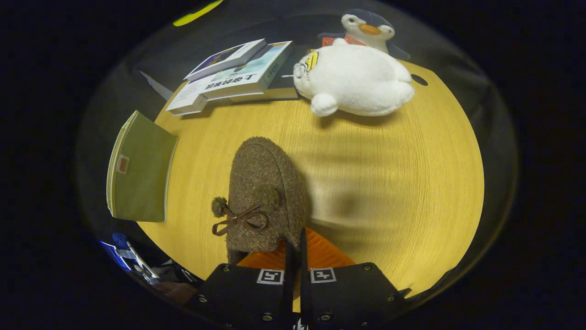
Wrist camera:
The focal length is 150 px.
- camera-nearest of the brown bow seen at (238, 220) and the spot at pixel (208, 88): brown bow seen at (238, 220)
- deeper of the wooden table seen at (403, 192) and the spot at pixel (290, 222): wooden table seen at (403, 192)
- the brown shoe seen at (265, 192) → the brown bow seen at (238, 220) length (m): 0.038
- estimated depth of the brown shoe seen at (265, 192) (m): 0.120
- the white plush toy seen at (355, 80) range from camera (m): 0.151
- farther from lens, the spot at pixel (268, 108) or the spot at pixel (333, 91): spot at pixel (268, 108)
- the spot at pixel (323, 222) distance to camera (m): 0.210
